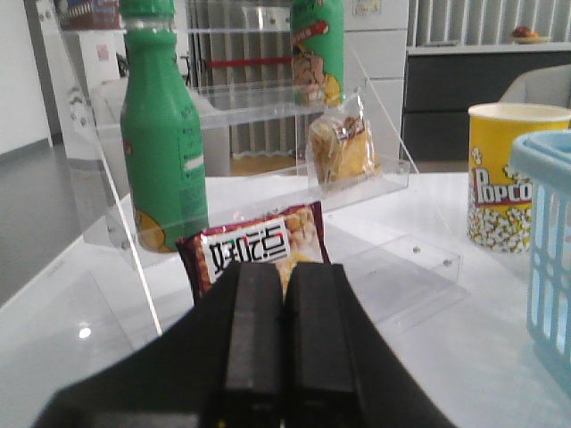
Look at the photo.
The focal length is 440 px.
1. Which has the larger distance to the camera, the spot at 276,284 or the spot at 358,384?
spot at 276,284
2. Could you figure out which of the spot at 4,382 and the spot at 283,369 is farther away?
spot at 4,382
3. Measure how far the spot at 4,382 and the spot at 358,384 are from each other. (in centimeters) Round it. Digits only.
42
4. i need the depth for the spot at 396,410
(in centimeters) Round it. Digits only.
7
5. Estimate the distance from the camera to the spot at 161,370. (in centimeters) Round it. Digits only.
7
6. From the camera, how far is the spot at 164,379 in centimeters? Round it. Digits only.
7
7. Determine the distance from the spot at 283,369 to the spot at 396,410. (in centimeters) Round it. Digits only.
2
